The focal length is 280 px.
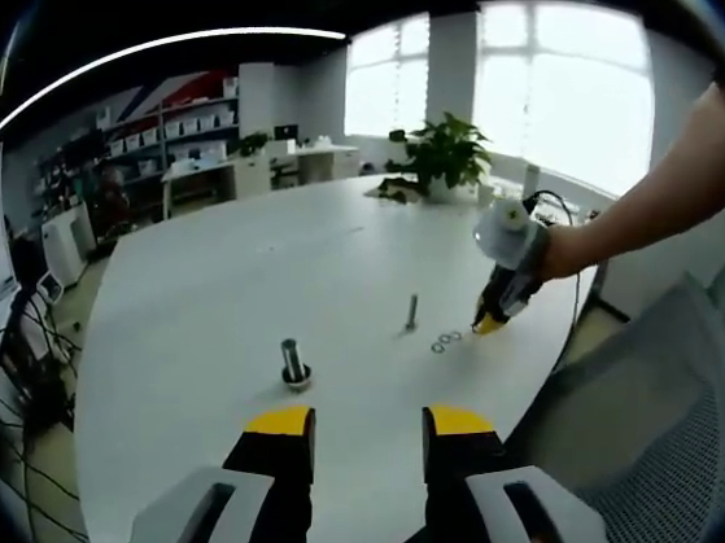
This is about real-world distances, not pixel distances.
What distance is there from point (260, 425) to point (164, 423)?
284 millimetres

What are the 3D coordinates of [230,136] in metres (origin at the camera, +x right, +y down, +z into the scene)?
(-2.501, -2.595, 4.336)

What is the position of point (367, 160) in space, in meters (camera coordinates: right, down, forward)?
(0.076, -1.688, 3.919)

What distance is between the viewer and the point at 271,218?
2.753ft

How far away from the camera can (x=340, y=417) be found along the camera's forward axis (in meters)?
0.27

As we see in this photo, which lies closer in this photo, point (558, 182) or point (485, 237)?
point (485, 237)

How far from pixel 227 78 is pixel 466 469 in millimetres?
5776

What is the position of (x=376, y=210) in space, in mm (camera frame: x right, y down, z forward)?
(48, -205, 909)

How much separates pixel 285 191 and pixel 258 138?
94.54 inches

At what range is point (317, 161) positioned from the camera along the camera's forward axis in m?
3.50

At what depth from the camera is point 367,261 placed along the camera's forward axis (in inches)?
23.29

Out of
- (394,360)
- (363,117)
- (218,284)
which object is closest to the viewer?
(394,360)

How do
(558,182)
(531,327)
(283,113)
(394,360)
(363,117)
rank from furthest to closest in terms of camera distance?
1. (283,113)
2. (363,117)
3. (558,182)
4. (531,327)
5. (394,360)

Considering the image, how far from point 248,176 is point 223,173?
2.677 feet

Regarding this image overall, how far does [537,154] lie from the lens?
195.9 cm

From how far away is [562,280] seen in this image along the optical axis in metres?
0.55

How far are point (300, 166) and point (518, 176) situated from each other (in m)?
3.06

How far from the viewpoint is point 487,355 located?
0.35m

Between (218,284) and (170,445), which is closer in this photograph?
(170,445)

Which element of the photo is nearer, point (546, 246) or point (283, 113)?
point (546, 246)

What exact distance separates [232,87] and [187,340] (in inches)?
214.78

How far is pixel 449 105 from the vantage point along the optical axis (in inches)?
94.85

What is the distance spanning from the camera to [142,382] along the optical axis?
0.909ft
